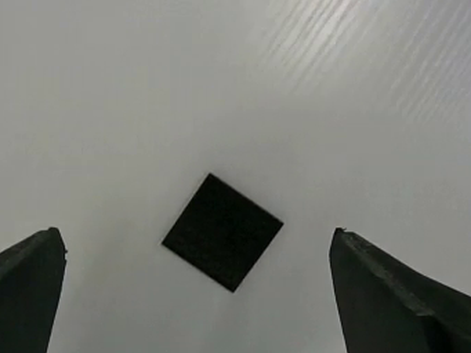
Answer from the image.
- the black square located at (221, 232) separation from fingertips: 0.143 meters
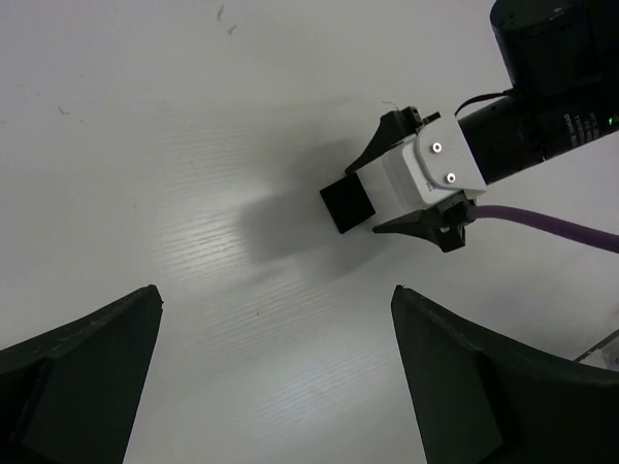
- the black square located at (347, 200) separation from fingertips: 0.269 meters
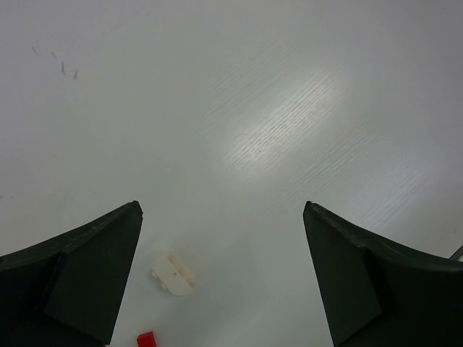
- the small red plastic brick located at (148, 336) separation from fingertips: 0.248 meters
